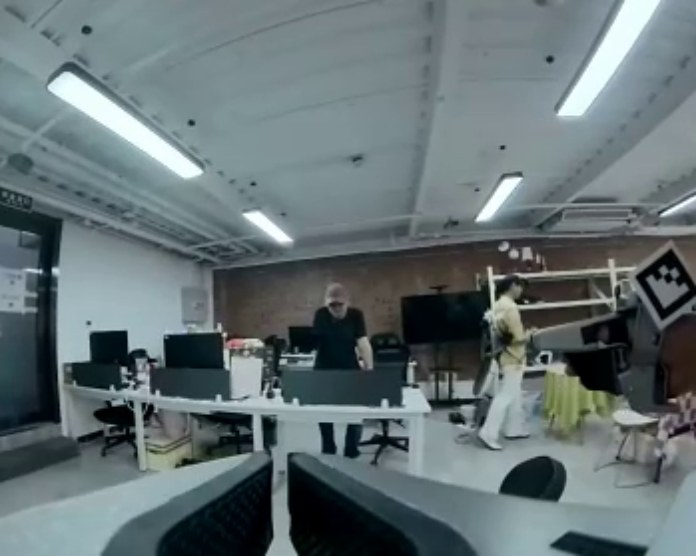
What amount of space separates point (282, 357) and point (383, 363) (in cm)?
166.6

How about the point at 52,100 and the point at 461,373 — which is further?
the point at 461,373

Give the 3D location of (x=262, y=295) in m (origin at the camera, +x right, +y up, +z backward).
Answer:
(-1.471, -0.302, -5.043)

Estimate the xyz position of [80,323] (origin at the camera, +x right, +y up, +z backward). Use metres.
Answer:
(-3.010, -0.480, -2.555)

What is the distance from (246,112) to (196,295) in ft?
11.369

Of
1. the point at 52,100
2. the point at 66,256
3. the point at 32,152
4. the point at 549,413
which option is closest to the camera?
the point at 52,100

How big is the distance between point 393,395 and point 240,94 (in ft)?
7.387

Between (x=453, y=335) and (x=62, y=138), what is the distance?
16.903ft

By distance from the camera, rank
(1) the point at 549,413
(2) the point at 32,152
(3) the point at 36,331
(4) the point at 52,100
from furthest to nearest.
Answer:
(1) the point at 549,413, (3) the point at 36,331, (2) the point at 32,152, (4) the point at 52,100

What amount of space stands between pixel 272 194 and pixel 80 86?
2.517 m

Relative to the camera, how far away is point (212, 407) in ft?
6.420

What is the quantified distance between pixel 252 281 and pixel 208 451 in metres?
3.081

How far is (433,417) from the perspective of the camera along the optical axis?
392.7cm

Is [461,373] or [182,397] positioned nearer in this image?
[182,397]

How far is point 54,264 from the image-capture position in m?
2.304

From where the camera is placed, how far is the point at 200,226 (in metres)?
3.583

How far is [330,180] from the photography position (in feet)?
10.658

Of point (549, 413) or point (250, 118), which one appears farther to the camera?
point (549, 413)

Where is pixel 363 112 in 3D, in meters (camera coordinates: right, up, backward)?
(0.157, 1.259, -2.209)

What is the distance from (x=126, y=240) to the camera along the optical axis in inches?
133.69

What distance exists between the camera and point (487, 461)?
8.173ft

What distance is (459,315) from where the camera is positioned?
458.1 cm

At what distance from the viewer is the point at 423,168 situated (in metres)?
2.867
